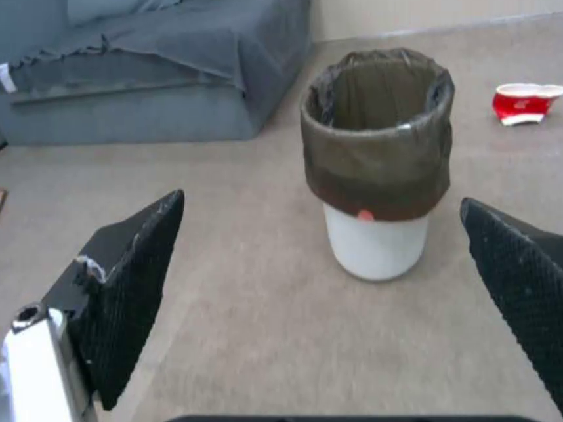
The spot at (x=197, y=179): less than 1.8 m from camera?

yep

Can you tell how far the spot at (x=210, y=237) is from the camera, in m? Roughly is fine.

roughly 0.80 m

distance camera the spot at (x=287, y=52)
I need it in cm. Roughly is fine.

roughly 116 cm

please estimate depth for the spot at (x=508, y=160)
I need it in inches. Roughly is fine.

roughly 30 in

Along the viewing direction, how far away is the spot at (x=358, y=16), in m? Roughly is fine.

roughly 1.50 m

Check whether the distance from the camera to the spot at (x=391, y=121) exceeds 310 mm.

yep

